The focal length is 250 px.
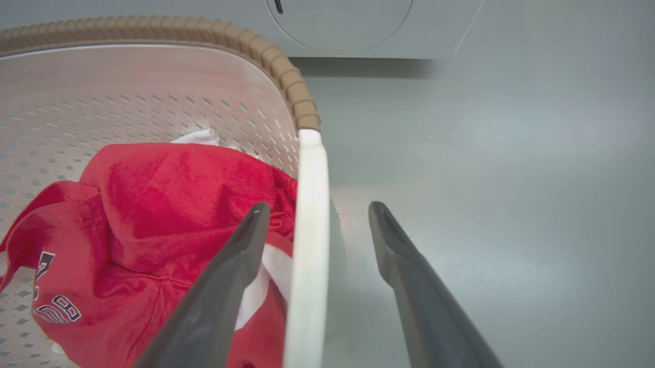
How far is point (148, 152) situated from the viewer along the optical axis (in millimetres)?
154

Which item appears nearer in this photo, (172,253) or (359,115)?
(172,253)

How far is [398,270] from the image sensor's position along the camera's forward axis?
3.02 inches

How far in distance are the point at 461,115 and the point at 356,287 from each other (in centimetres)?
18.4

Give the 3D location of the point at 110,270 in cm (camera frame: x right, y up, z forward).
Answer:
(-13.8, -5.6, 15.6)

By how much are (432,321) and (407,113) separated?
20.7 centimetres

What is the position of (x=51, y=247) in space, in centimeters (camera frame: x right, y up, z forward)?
(-17.2, -4.0, 14.9)

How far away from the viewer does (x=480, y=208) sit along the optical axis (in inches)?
8.61

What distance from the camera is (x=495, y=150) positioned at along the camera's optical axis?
0.753 ft

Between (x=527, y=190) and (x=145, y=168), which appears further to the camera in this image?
(x=527, y=190)

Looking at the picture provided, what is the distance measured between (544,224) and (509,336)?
0.098 m

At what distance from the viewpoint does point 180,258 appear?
6.11 inches

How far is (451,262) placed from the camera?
208 millimetres

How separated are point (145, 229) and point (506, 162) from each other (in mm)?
289

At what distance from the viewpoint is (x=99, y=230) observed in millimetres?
152

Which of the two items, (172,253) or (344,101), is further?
(344,101)

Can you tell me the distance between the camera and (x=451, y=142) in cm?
23.2

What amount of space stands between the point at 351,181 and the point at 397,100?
0.290 feet

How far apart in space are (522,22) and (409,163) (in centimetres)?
20.9

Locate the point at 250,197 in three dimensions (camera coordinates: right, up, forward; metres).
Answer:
(-0.048, -0.009, 0.160)

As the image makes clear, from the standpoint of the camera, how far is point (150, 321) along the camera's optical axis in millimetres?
153
